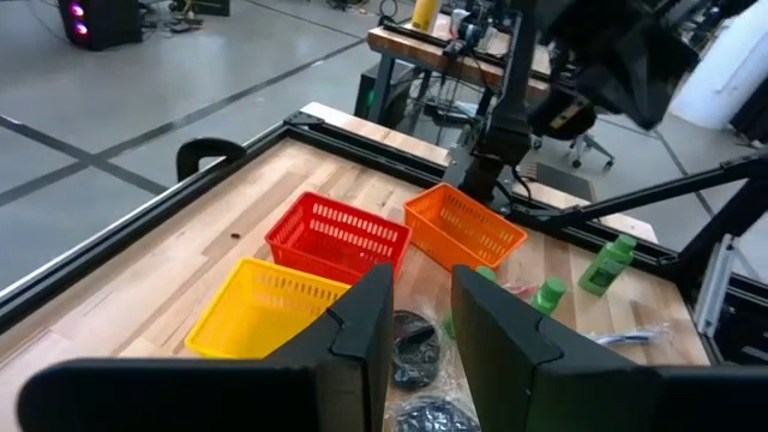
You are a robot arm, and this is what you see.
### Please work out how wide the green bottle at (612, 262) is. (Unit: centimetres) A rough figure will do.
Around 4 centimetres, I'd say.

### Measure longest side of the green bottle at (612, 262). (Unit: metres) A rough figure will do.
Approximately 0.10 metres.

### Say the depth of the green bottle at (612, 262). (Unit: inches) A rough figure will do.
Estimated at 21 inches.

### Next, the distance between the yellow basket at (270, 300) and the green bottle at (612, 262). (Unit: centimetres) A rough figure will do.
About 45 centimetres apart.

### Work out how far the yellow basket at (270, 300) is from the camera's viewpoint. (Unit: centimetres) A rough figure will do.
41 centimetres.

